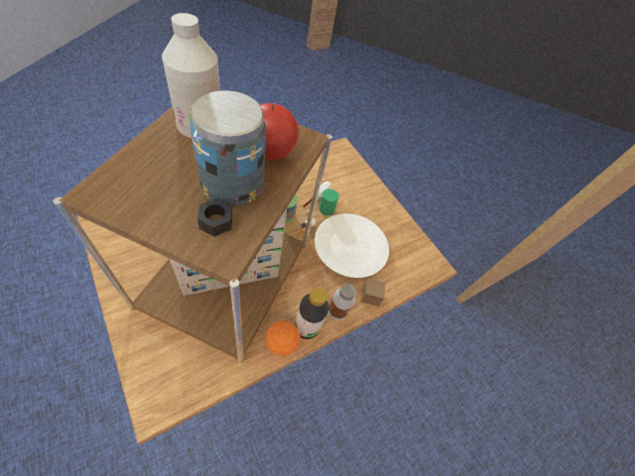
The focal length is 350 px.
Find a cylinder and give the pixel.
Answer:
(328, 201)

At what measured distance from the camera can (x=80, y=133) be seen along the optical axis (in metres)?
2.161

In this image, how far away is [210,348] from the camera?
2.194 feet

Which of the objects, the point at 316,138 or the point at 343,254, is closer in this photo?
the point at 316,138

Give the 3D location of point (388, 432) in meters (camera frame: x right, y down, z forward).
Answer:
(0.303, 0.834, 1.489)

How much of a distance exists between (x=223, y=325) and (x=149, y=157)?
350mm

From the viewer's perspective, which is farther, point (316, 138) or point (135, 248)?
point (135, 248)

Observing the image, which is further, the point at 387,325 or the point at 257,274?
the point at 387,325

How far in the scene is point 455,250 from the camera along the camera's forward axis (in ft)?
6.923

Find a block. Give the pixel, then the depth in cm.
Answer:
[373, 292], 74.7 cm

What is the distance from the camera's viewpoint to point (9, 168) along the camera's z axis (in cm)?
193.6

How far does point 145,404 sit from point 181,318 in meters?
0.153

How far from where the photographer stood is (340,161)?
3.347ft

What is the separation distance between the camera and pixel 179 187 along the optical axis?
1.506 feet

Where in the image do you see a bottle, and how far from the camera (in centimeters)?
(189, 68), 42.9 centimeters

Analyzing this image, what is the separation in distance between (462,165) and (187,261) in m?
2.557

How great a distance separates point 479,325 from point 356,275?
1360 mm

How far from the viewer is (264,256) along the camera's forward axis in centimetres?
66.9

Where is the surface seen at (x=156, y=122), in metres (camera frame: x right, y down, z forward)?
(-0.241, -0.173, 0.521)

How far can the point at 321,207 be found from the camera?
2.893 feet
